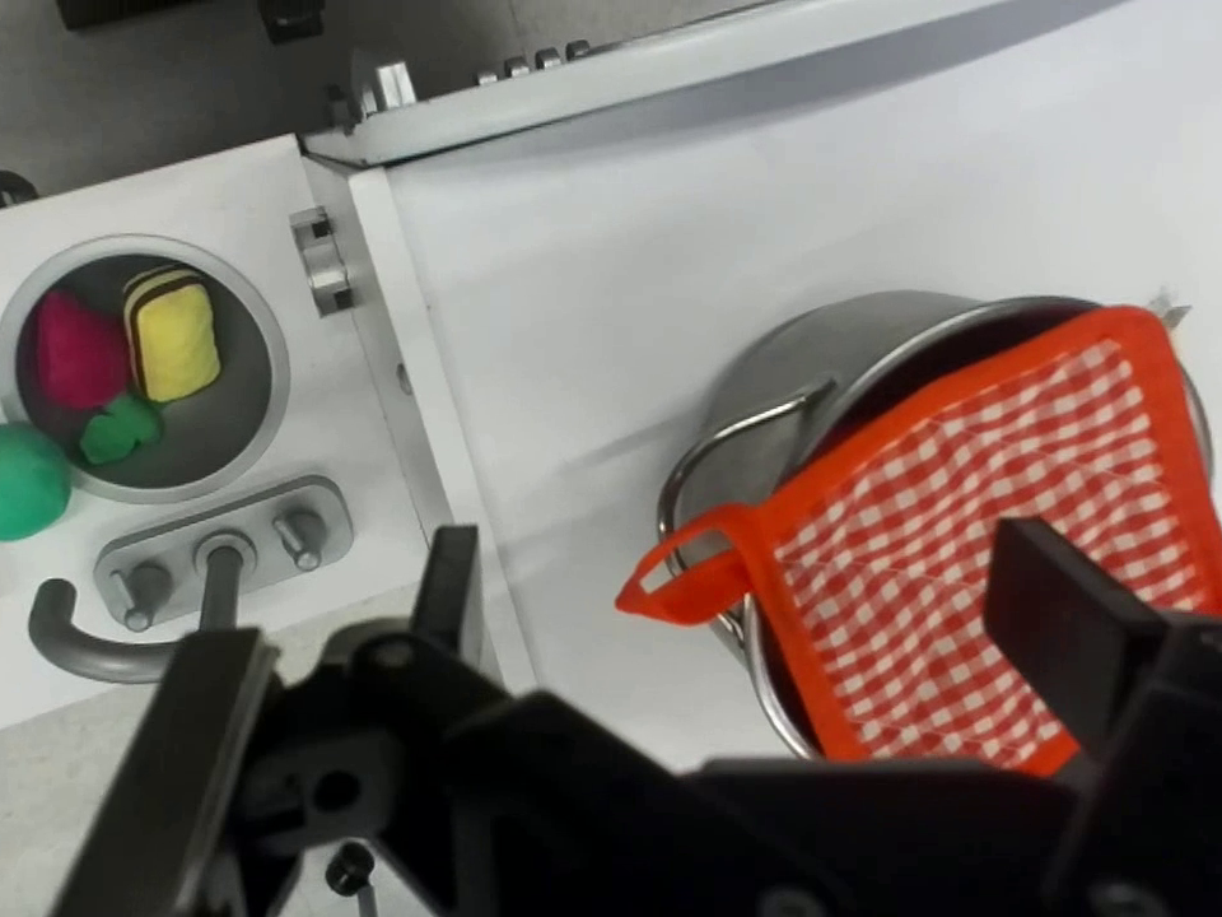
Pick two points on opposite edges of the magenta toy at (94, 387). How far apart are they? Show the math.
Physical span ~ 11.0 cm
Opposite edges: (54, 289), (122, 457)
Span in pixels = sqrt((122 - 54)**2 + (457 - 289)**2) = 181 px
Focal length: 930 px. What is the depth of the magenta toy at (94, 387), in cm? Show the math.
Distance = focal length * physical span / span in pixels = 930 * 11.0 / 181 = 56.5 cm
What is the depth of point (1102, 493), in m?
0.21
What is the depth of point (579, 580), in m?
0.24
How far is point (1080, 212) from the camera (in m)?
0.25
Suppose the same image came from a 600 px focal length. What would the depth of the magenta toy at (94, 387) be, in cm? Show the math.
Distance = focal length * physical span / span in pixels = 600 * 11.0 / 181 = 36.5 cm
